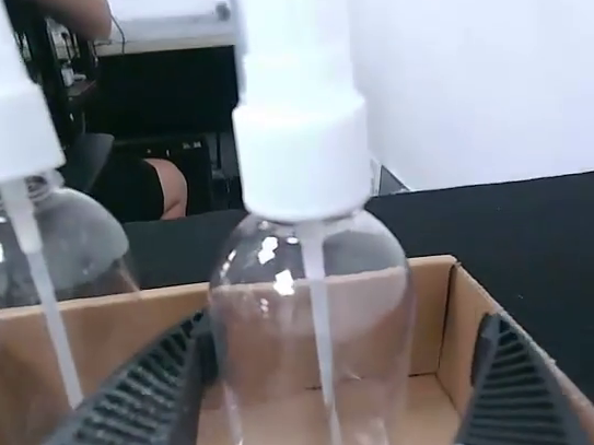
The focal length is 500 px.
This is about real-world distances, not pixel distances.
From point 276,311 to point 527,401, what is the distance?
0.153 feet

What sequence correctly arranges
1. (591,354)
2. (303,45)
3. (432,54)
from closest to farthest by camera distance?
(303,45) < (591,354) < (432,54)

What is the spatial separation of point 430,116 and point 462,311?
996 mm

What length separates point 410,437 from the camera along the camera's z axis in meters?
0.163

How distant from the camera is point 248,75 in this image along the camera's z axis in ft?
0.307

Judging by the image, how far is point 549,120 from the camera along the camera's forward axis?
70.8 centimetres

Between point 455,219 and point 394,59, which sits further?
point 394,59

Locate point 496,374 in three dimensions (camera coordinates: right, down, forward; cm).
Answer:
(3.7, 2.9, 9.5)

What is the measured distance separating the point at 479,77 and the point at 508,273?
0.720 meters

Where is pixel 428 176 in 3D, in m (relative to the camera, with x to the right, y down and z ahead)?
(0.302, -0.106, 1.164)

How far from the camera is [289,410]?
104 millimetres

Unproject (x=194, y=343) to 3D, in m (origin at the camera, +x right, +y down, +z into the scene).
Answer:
(-0.022, 0.026, 0.105)

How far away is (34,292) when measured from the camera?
0.340 ft

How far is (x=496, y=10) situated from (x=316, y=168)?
83.3cm

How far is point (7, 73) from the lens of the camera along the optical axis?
95 mm

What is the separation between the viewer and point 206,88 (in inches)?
68.84

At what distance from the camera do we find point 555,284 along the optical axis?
23.5cm

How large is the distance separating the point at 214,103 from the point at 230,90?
0.237 ft

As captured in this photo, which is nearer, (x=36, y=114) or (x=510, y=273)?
(x=36, y=114)

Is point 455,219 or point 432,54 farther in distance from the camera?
point 432,54

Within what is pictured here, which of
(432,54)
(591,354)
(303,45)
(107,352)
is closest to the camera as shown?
(303,45)

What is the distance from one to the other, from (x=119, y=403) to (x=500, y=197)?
11.01 inches

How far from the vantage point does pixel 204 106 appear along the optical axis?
177.8 cm
